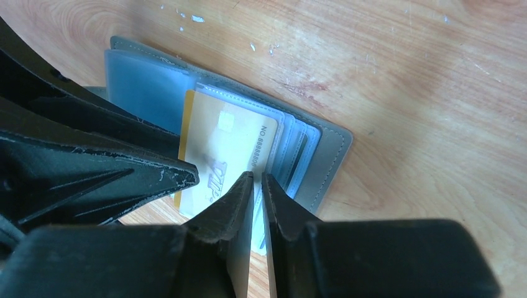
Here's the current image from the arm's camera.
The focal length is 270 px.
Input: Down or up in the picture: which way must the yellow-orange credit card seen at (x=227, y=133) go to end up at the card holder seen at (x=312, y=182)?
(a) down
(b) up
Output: (a)
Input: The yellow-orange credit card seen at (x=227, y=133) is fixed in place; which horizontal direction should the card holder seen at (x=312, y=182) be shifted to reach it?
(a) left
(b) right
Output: (a)
